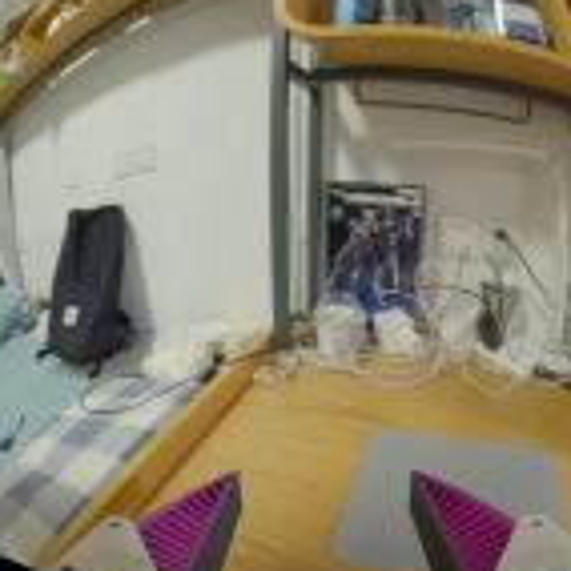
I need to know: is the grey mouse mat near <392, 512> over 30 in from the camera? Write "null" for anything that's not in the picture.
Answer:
no
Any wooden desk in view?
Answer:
yes
